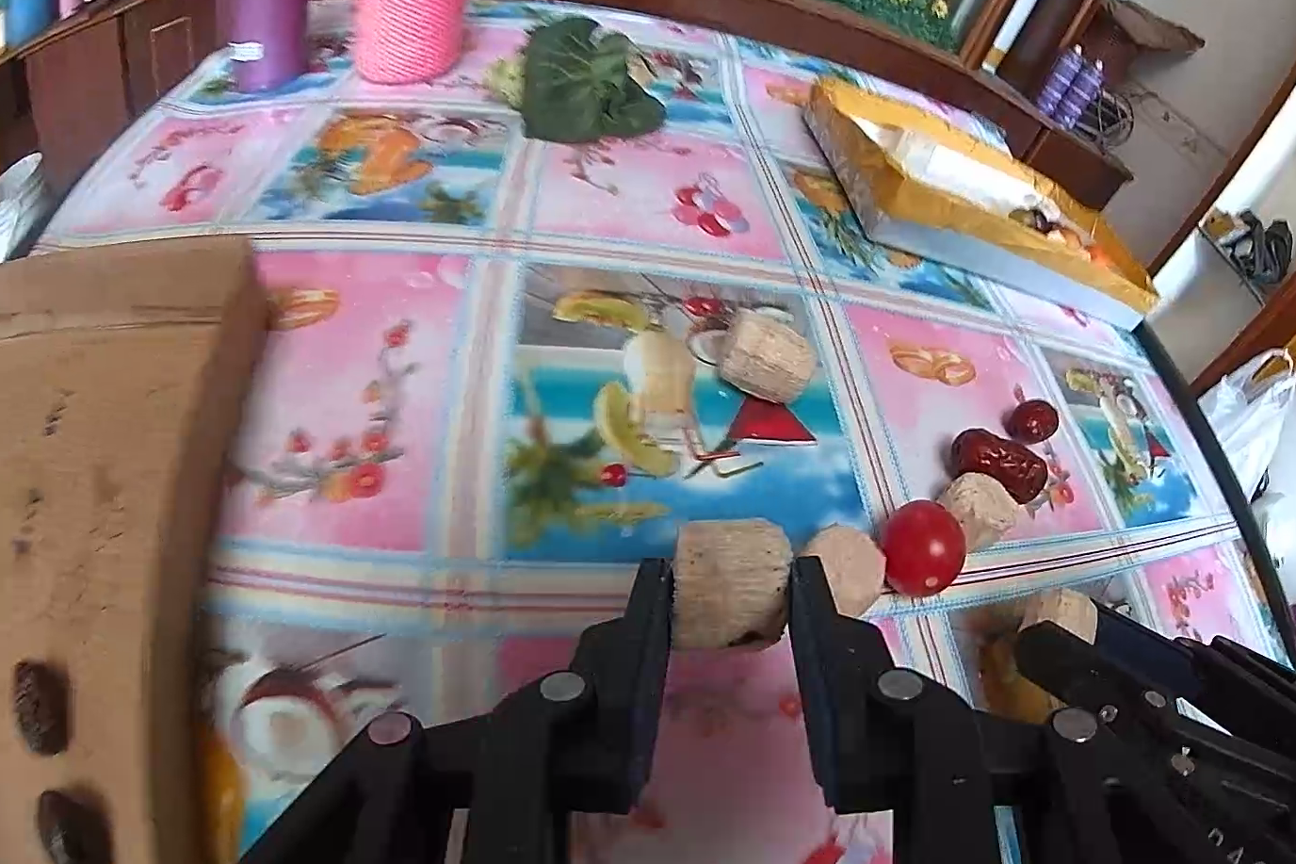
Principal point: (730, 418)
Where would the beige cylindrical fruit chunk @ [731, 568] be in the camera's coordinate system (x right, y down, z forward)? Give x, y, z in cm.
0.0, 2.9, 11.4
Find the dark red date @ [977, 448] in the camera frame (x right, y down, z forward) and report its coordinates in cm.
9.6, 1.0, 21.1
